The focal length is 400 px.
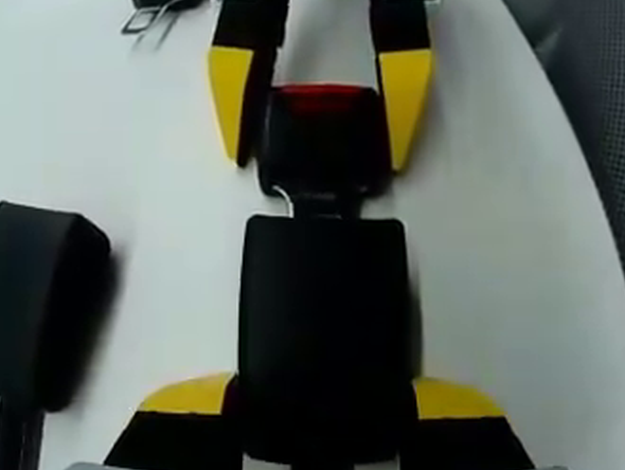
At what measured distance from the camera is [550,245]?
0.15 meters

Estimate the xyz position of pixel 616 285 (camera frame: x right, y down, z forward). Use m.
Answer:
(0.131, 0.026, 0.137)

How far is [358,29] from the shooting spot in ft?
0.69

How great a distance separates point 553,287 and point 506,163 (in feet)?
0.20

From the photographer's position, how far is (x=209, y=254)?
5.87 inches

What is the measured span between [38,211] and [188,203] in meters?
0.06

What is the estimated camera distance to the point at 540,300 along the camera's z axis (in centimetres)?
13.7

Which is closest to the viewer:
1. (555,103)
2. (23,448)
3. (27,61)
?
(23,448)

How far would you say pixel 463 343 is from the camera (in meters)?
0.13

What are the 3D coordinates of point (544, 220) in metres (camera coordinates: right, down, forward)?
(0.100, -0.004, 0.152)

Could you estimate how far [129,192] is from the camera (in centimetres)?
16.2

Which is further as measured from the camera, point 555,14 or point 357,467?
point 555,14

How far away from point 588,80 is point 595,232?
0.11 meters

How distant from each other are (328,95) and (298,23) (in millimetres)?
96

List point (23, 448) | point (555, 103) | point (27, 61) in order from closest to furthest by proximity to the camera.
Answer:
point (23, 448) → point (555, 103) → point (27, 61)

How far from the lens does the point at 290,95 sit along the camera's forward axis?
0.15 meters

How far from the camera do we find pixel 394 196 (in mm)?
159

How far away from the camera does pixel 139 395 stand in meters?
0.12

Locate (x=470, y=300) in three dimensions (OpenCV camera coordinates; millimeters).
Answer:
(58, 25, 139)

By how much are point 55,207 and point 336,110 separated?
0.441 ft

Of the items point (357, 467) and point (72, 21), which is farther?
point (72, 21)

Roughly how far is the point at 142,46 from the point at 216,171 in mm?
115

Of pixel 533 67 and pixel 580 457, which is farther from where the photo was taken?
pixel 533 67
